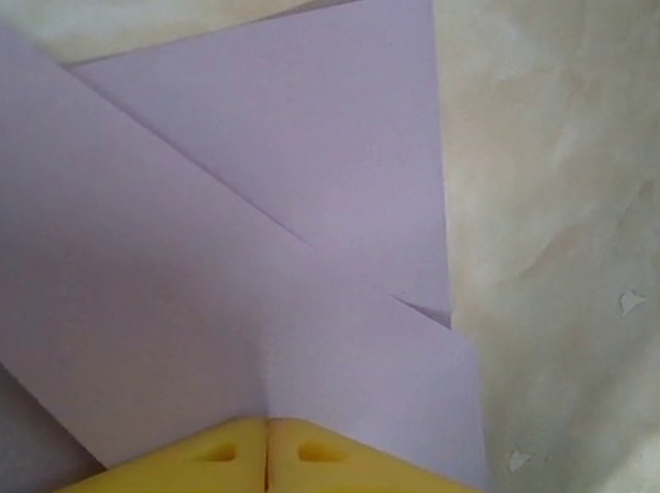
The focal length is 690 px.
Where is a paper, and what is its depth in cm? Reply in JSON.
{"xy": [160, 310], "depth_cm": 8.0}
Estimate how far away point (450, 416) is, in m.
0.12
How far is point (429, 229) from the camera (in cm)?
11.0
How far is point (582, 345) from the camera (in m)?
0.16
